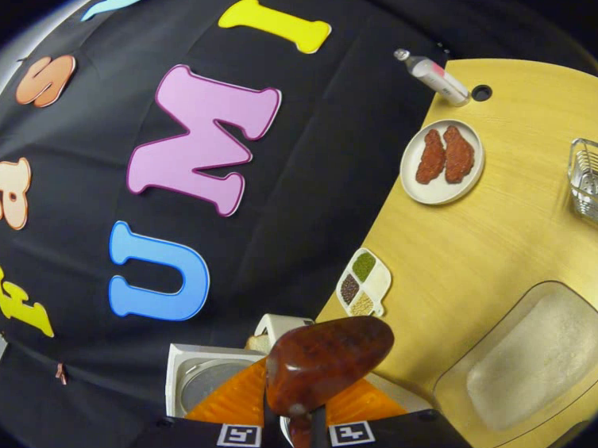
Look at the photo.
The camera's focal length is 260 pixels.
Q: How far is pixel (81,221) to pixel (253,73), in metres? Digits only.
A: 0.605
Q: Find the distance between pixel (81,221) and the camera. (in metres) Digits only.
A: 0.482
Q: Depth estimate for pixel (480,304), please. (in metres) Digits only.
A: 0.288
